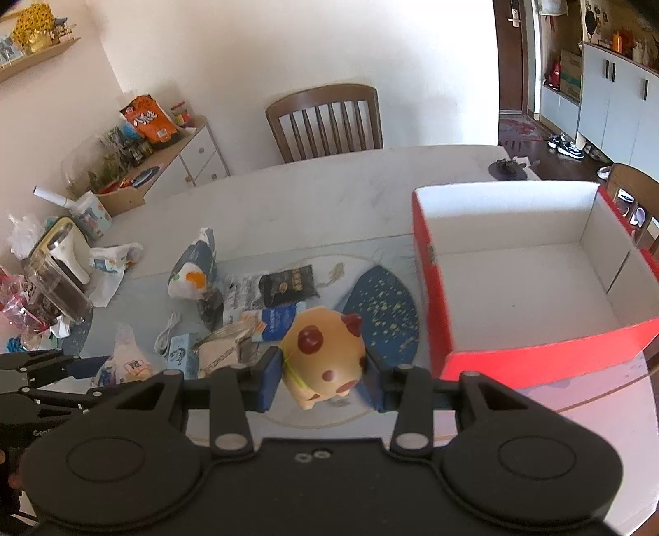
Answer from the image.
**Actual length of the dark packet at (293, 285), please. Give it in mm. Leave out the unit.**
70

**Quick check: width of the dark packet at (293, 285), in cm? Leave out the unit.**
4

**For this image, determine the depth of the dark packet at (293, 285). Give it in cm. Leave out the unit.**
39

